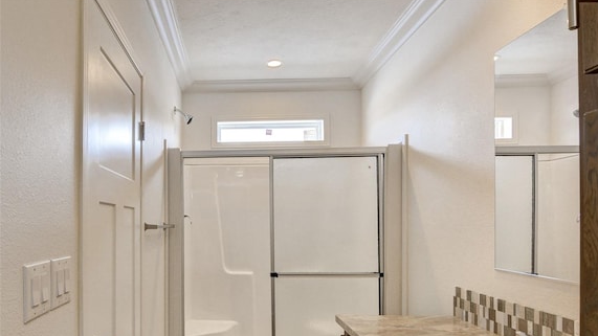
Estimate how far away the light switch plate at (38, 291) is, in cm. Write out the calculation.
Edge pixels: (36, 262), (36, 318)
Real span ≈ 13.0 cm
Span in the image = 318 − 262 = 56 px
Focal length ≈ 420 px
Distance from the camera = focal length × real span ÷ span in the image = 420 × 13.0 ÷ 56 = 97.5 cm
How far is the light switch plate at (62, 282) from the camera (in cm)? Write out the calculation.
Edge pixels: (61, 257), (61, 305)
Real span ≈ 12.8 cm
Span in the image = 305 − 257 = 48 px
Distance from the camera = focal length × real span ÷ span in the image = 420 × 12.8 ÷ 48 = 112.0 cm
